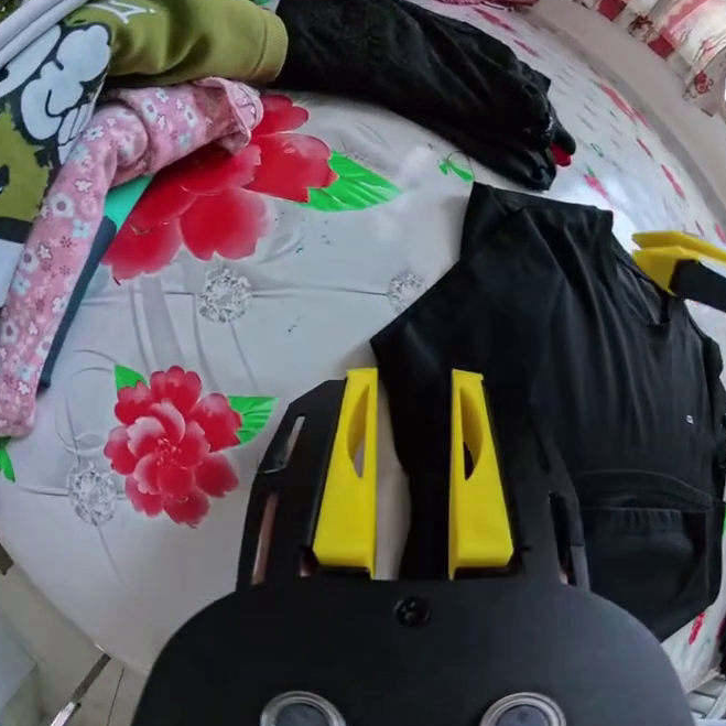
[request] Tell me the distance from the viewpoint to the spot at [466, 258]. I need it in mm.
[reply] 228 millimetres
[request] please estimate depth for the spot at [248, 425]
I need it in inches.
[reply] 6.7 inches
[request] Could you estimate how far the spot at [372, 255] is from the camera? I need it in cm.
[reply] 21.3 centimetres
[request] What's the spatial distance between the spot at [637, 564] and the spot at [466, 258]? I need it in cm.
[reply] 35.6 centimetres
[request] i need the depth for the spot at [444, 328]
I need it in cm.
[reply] 21.0 centimetres
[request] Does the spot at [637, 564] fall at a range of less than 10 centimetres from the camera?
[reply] No
